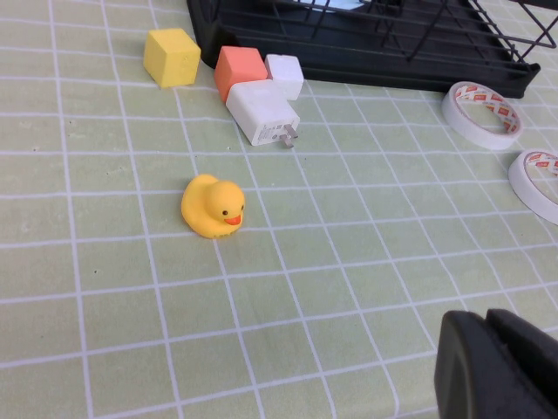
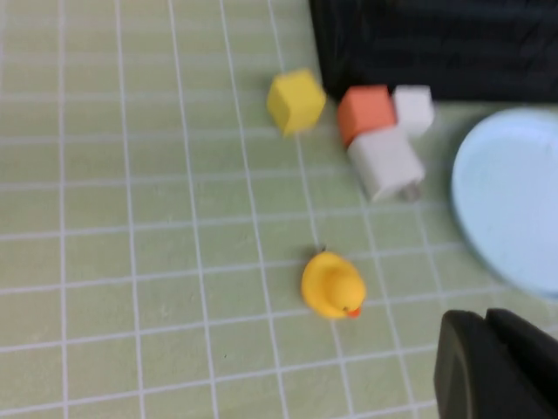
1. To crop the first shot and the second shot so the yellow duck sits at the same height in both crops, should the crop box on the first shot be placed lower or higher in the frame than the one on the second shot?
Higher.
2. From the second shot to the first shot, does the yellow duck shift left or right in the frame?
Left.
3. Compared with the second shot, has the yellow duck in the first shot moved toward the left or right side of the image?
Left.
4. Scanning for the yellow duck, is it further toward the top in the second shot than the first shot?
No.
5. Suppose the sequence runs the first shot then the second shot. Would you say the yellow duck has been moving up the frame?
No.
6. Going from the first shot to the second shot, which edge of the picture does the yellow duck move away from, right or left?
Left.
